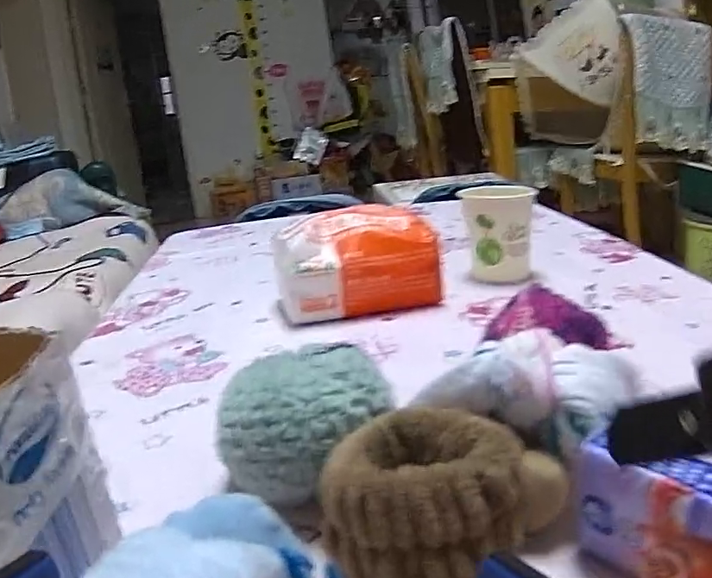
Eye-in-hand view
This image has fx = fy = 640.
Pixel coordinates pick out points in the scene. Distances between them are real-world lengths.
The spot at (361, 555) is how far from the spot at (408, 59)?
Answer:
Just about 2.302 m.
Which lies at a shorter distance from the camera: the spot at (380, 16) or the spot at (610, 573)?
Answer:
It's the spot at (610, 573).
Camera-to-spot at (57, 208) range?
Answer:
Close to 1.592 m.
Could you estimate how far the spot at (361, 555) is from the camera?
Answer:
Depth: 0.185 m.
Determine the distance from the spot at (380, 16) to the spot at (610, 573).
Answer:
Roughly 4.358 m.
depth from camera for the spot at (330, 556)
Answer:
The depth is 0.198 m.
